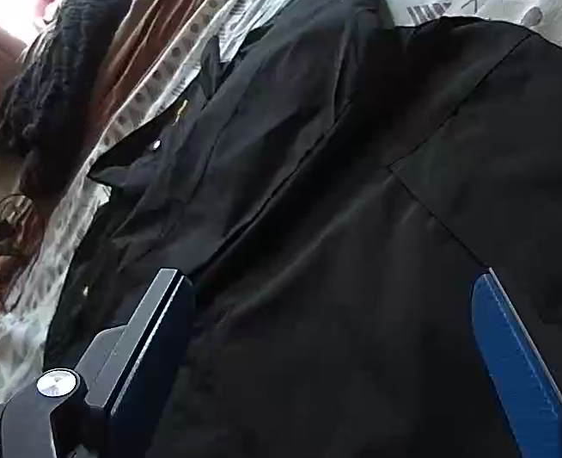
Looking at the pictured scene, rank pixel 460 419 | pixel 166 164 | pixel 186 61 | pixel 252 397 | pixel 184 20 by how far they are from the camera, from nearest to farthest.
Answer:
pixel 460 419, pixel 252 397, pixel 166 164, pixel 186 61, pixel 184 20

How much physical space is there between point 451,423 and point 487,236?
0.078 meters

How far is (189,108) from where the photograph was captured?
605mm

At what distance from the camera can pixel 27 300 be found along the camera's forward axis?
2.765 ft

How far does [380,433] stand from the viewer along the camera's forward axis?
0.668 ft

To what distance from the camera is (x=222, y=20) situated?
67.8 cm

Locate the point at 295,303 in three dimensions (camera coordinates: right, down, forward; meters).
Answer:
(0.007, 0.041, 0.290)

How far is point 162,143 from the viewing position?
2.032ft

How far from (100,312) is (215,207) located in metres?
0.192

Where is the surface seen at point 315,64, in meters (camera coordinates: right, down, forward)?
(0.024, -0.115, 0.357)

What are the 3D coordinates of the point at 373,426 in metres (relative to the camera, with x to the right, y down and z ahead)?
(0.036, 0.083, 0.208)

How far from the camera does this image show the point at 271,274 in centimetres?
32.4

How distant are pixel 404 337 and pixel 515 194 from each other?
7.7cm

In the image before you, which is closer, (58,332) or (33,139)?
(58,332)

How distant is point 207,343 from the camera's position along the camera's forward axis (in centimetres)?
34.3

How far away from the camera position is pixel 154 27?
881mm

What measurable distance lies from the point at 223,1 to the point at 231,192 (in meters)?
0.447

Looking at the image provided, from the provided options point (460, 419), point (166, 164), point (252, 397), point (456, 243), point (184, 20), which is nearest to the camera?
point (460, 419)

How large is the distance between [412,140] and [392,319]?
0.329 feet

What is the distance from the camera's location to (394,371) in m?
0.215

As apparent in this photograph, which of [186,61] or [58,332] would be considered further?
[186,61]

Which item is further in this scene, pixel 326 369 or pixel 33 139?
pixel 33 139

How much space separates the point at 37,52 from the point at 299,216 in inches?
55.70
